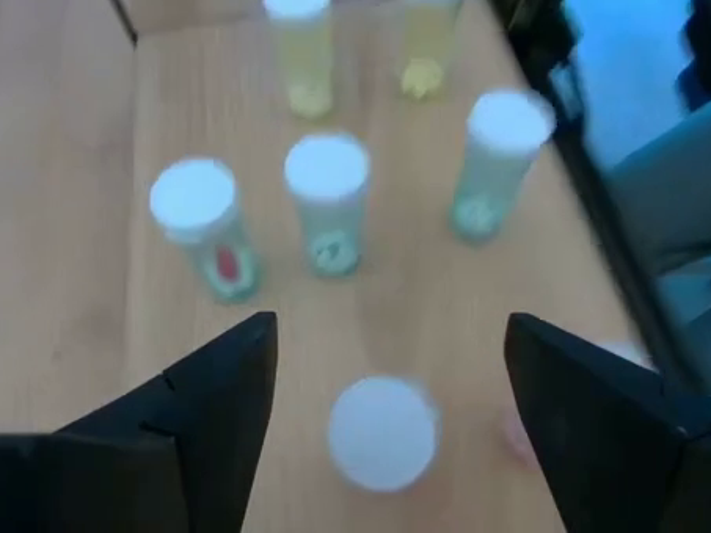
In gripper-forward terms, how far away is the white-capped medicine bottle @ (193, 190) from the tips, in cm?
About 5.7 centimetres.
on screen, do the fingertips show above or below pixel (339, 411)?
Above.
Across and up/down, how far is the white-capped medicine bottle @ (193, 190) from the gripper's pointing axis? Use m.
Left: 0.057 metres; up: 0.021 metres.
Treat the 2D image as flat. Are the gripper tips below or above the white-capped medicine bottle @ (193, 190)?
Below.
